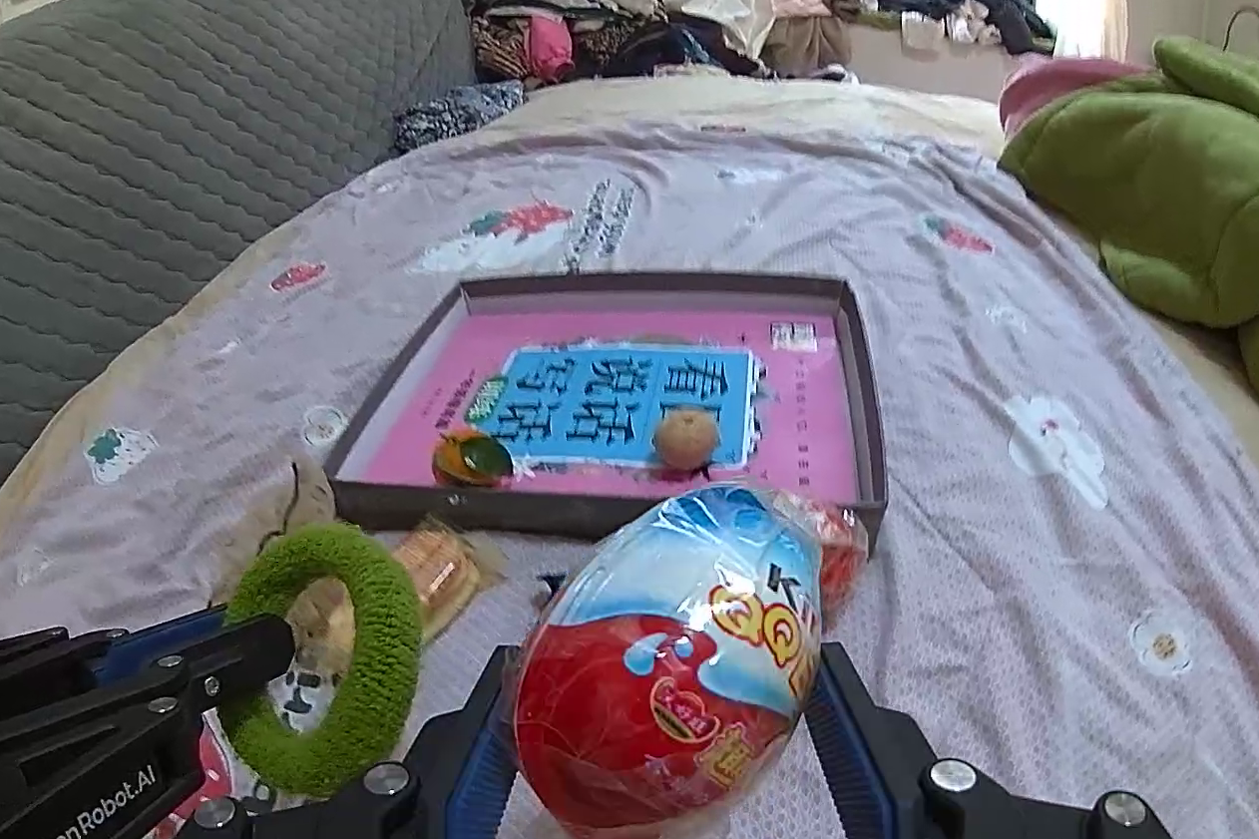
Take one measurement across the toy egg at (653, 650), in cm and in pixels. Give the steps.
Real size ≈ 4.1 cm
Endpoints: (575, 576), (767, 760)
Size in pixels = √((767 − 575)² + (760 − 576)²) = 266 px
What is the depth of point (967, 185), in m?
0.595
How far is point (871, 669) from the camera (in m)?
0.233
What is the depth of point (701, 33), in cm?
169.6
